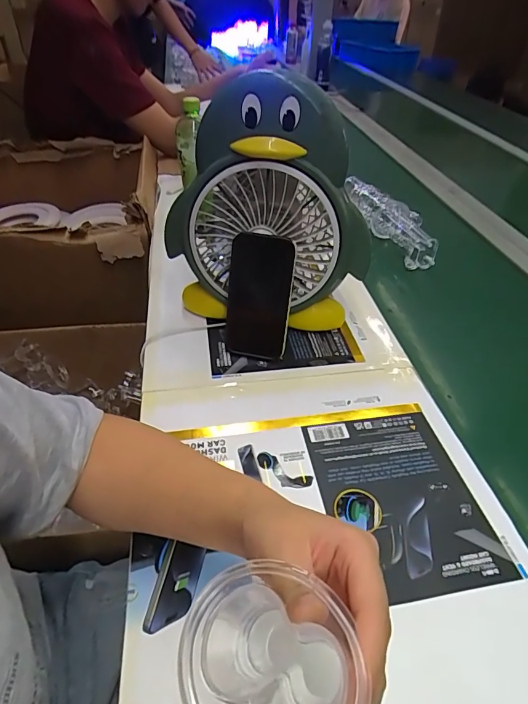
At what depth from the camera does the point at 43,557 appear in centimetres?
48.6

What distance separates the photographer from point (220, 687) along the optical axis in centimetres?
15.8

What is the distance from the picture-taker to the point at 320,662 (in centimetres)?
15.8

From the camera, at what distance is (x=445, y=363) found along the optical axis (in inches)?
35.05

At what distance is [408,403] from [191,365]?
264 mm

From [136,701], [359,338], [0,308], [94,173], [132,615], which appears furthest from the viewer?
[94,173]

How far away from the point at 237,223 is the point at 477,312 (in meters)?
0.526

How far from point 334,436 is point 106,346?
0.527 m

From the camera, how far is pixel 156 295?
2.153 ft

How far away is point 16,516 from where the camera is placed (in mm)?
333

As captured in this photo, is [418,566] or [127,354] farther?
[127,354]

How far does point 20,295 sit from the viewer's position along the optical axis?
2.445ft

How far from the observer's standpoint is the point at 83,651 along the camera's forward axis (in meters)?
0.391

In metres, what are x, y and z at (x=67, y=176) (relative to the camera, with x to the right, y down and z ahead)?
(-0.516, -0.460, 1.109)

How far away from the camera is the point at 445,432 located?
46.3cm

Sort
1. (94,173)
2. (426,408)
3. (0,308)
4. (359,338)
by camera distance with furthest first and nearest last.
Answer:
(94,173), (0,308), (359,338), (426,408)

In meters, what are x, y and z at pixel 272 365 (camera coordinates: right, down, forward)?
(0.010, 0.017, 0.529)

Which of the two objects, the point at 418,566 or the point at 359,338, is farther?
the point at 359,338

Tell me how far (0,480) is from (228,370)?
0.278 m

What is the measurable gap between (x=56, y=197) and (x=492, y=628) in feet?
4.062

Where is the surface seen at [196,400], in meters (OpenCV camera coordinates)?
(-0.076, 0.055, 0.479)

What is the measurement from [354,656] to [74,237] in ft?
2.515

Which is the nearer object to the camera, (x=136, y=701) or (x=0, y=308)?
(x=136, y=701)
